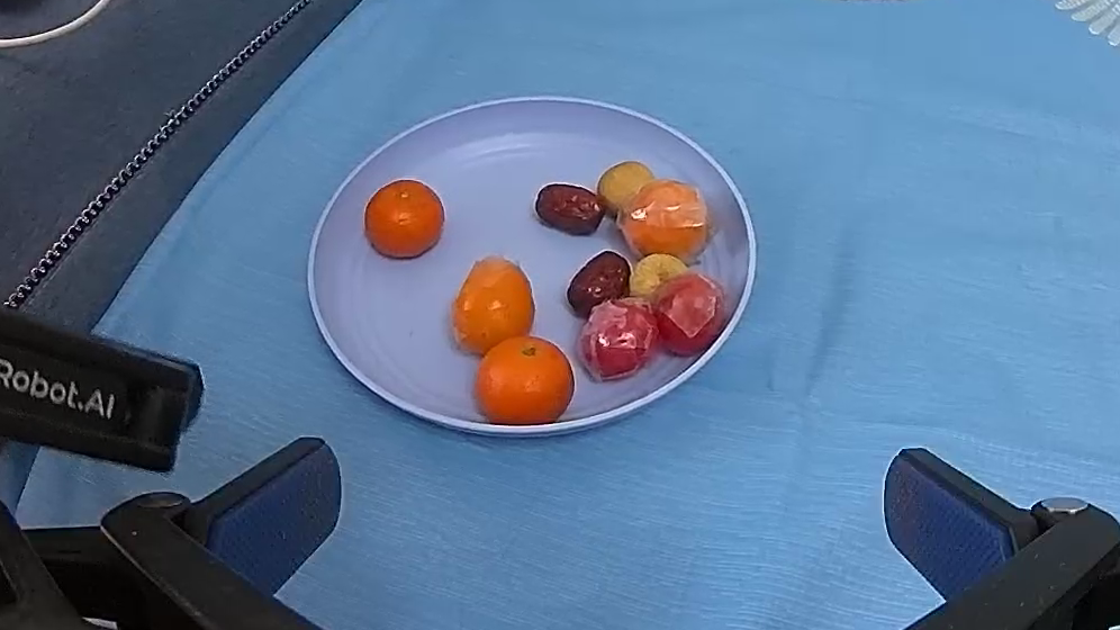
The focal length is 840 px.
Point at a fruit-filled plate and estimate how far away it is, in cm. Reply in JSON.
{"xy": [397, 367], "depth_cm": 34.9}
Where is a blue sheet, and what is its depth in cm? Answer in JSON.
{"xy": [1015, 232], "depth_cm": 40.2}
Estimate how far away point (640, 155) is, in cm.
42.7
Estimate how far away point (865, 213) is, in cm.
41.5
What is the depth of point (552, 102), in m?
0.438
